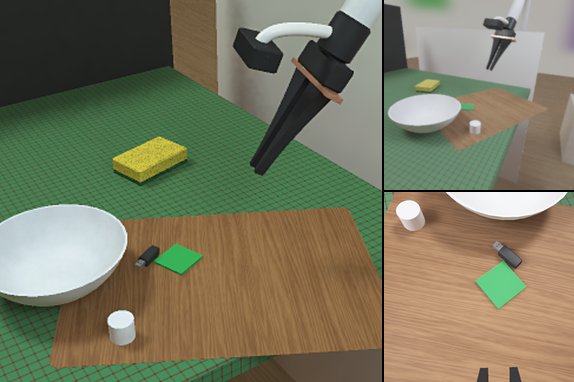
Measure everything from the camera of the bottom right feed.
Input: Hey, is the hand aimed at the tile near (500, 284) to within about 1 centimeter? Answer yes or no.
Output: No.
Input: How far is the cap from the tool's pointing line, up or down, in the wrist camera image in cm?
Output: 10.4 up
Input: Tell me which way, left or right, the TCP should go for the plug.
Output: right
